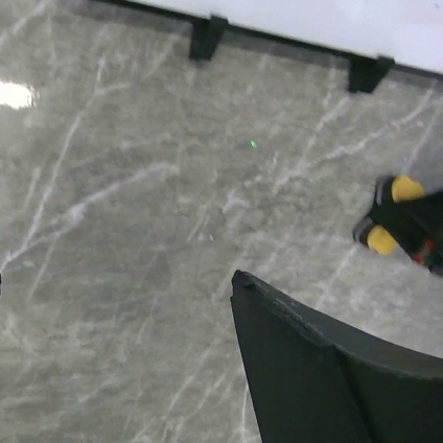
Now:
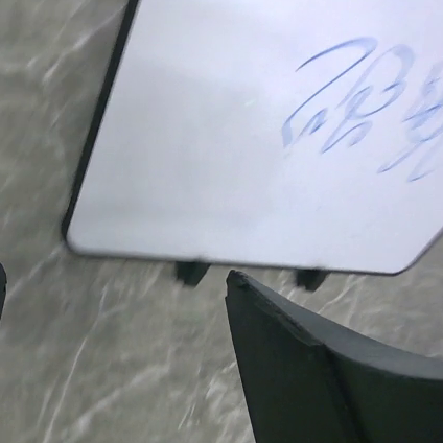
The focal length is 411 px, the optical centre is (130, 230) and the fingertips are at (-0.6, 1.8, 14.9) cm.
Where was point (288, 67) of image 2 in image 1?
out of view
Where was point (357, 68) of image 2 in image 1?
out of view
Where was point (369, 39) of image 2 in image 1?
out of view
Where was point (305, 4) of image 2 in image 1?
out of view
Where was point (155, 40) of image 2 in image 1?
out of view
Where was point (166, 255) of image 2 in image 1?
[170, 7]
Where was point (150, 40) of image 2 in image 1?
out of view
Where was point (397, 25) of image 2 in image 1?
out of view
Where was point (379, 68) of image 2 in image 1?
out of view
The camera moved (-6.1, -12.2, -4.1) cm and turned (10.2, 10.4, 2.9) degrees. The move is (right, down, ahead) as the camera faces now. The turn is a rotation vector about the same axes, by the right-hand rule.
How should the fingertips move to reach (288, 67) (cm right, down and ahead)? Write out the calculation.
Match in image 1: out of view, so can't triangulate
Estimated depth ~ 26.4 cm
Right of the camera ~ 10.3 cm
Down from the camera ~ -10.6 cm
Offset = (right, down, depth) - fingertips = (10.3, -10.6, 26.4) - (-0.6, 1.8, 14.9) = (10.9, -12.4, 11.5) cm
Between the fingers? no
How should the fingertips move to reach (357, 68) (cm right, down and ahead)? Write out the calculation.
Match in image 1: out of view, so can't triangulate
Estimated depth ~ 28.0 cm
Right of the camera ~ 15.8 cm
Down from the camera ~ -11.2 cm
Offset = (right, down, depth) - fingertips = (15.8, -11.2, 28.0) - (-0.6, 1.8, 14.9) = (16.4, -13.0, 13.1) cm
Between the fingers? no
